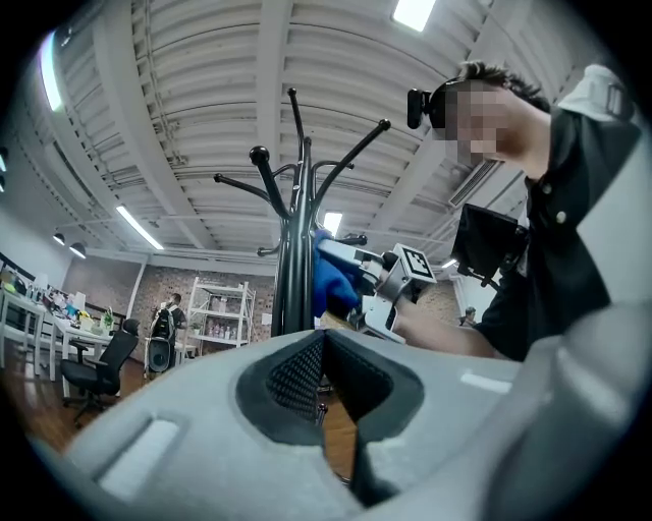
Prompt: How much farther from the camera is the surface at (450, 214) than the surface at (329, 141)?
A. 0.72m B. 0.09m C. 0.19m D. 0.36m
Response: A. 0.72m

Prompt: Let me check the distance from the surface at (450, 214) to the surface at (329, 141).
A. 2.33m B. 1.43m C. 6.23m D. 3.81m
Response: A. 2.33m

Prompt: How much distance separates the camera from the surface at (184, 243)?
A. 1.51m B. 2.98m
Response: B. 2.98m

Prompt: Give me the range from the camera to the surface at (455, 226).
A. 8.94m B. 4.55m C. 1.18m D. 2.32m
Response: D. 2.32m

